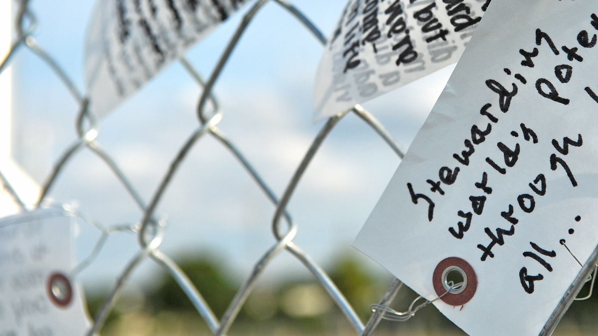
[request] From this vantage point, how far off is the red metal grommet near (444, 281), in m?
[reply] 0.393 m.
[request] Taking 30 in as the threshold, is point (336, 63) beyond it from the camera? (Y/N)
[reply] N
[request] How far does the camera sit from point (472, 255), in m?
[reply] Point (472, 255) sits about 0.393 m away.
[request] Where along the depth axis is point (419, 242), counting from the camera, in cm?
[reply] I'd estimate 39.4 cm.
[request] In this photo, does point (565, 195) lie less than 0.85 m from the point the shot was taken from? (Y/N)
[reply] Y
